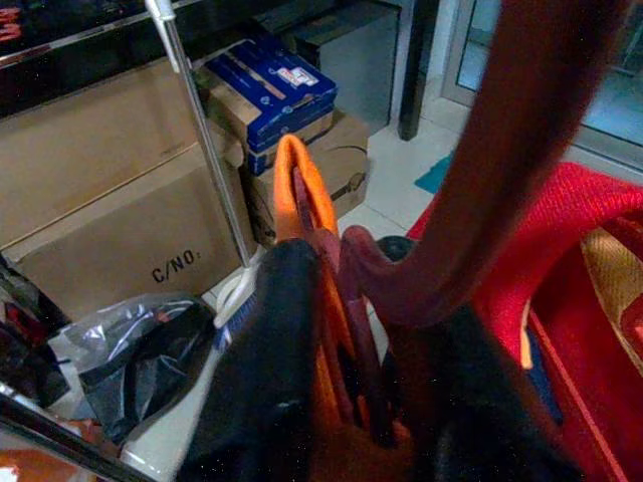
A straight line from the surface at (304, 98) to the surface at (217, 245) would be 40.1 centimetres long.
A straight line from the surface at (152, 412) to the surface at (190, 175) would be 48.2 centimetres long.
A straight line from the surface at (361, 368) to the surface at (112, 424) would be 89.0 centimetres long.
The distance between the lens and the surface at (361, 368) is 8.3 centimetres.
Looking through the camera, the surface at (112, 424) is about 79.0 centimetres away.
